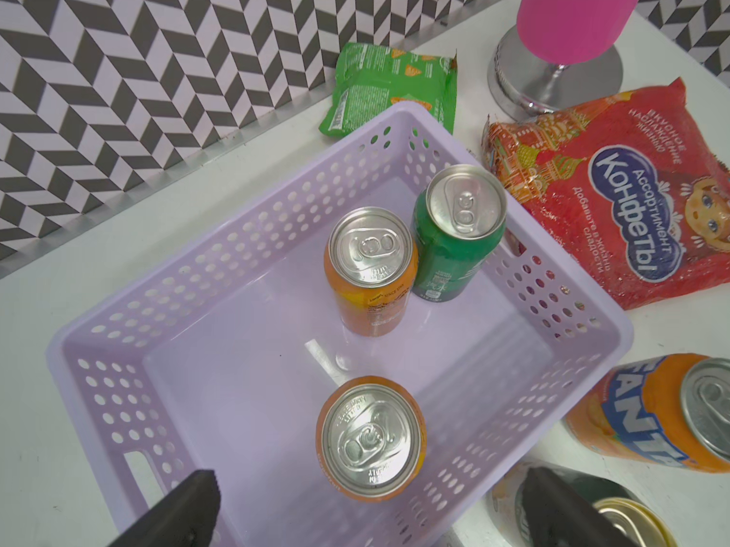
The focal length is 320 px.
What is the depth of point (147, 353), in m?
0.305
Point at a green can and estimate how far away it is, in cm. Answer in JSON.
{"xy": [460, 208], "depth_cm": 22.1}
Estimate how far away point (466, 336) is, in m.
0.311
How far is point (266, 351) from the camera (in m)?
0.309
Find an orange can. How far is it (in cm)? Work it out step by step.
Location: (370, 252)
Edge pixels: (324, 256), (412, 284)
Apparent size = √((412 - 324)² + (284 - 256)²) = 92 px
Physical size ≈ 6.2 cm
Distance = focal length · physical size / apparent size = 320 · 6.2 / 92 = 21.6 cm
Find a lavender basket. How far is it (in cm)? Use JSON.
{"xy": [197, 368], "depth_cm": 30.6}
